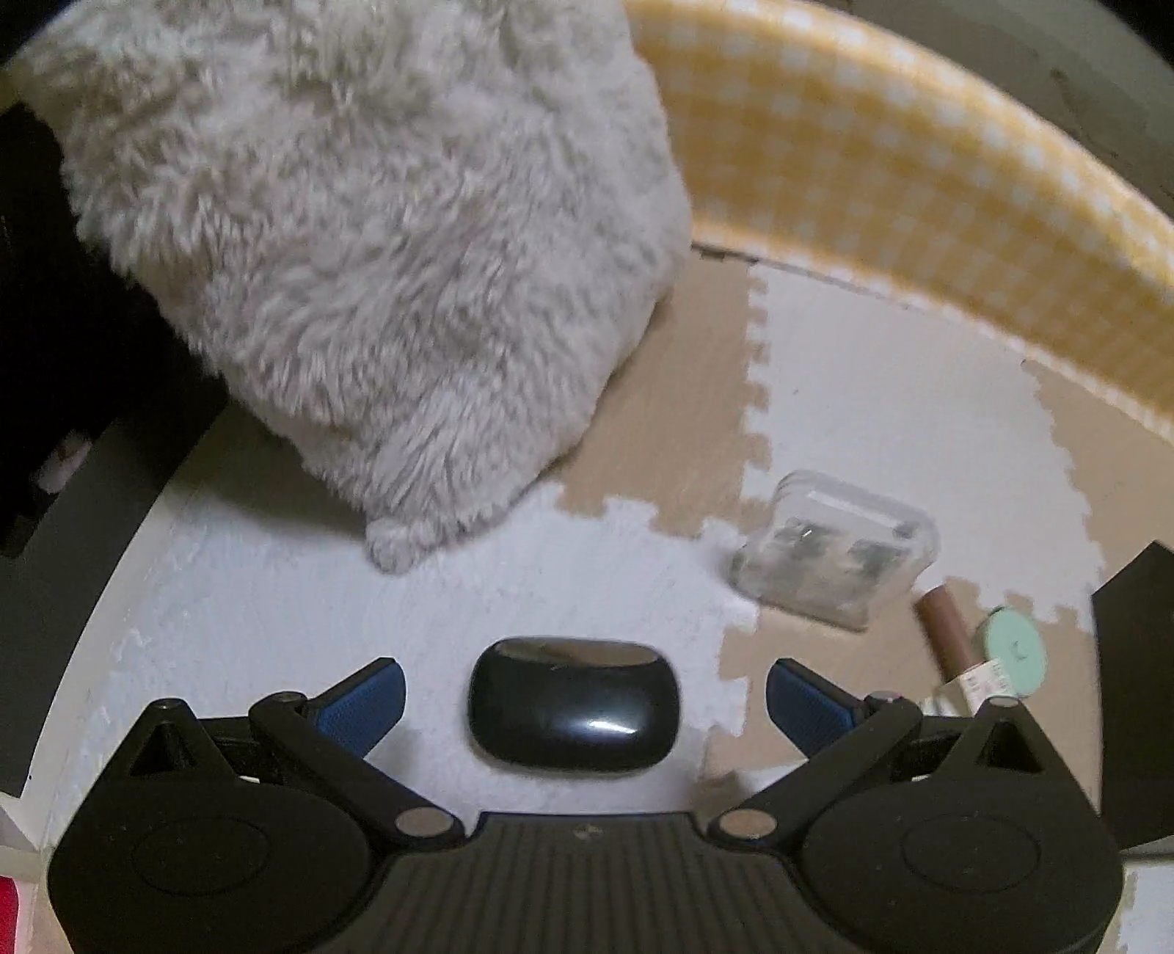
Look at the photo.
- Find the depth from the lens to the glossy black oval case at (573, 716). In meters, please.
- 0.186m.
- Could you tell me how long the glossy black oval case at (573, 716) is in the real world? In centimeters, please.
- 7.8cm.
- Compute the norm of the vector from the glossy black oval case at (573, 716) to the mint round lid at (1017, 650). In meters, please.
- 0.235m.
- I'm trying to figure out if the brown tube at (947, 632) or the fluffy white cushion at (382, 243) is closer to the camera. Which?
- The fluffy white cushion.
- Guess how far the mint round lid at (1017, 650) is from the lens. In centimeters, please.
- 21.9cm.
